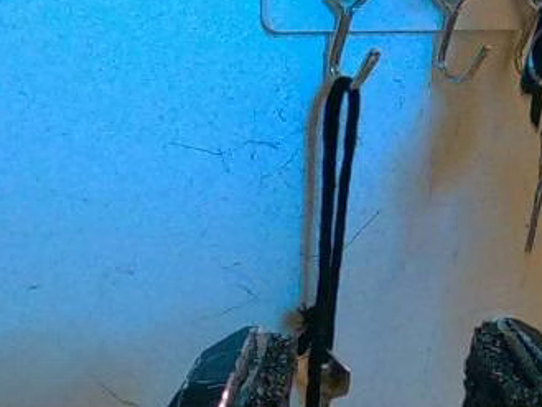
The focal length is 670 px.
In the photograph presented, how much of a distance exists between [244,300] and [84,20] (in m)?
0.090

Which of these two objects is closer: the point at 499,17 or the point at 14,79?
the point at 14,79

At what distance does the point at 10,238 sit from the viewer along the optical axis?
158 millimetres

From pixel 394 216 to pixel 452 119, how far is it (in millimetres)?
38

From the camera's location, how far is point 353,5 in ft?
0.616

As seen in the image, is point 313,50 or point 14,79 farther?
point 313,50

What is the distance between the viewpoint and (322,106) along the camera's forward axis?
7.64 inches

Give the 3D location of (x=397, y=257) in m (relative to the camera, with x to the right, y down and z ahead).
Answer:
(0.044, 0.019, 0.230)

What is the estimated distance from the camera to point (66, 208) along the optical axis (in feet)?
0.536

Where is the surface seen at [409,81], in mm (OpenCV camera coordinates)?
(43, -37, 210)

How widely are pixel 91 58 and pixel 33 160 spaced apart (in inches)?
1.04

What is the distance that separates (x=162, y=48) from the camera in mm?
164

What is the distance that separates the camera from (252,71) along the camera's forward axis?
0.179m

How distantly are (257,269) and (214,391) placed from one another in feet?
0.380

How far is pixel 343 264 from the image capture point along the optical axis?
21.6 cm

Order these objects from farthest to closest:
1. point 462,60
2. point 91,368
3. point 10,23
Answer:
point 462,60, point 91,368, point 10,23

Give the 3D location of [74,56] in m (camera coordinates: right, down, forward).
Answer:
(-0.043, -0.032, 0.154)

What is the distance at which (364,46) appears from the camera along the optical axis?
0.641ft

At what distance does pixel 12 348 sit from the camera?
0.166 metres

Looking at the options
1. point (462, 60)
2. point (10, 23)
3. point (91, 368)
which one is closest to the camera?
point (10, 23)

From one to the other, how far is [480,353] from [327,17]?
0.113m

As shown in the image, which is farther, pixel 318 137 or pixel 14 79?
pixel 318 137

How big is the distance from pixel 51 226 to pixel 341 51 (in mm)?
91
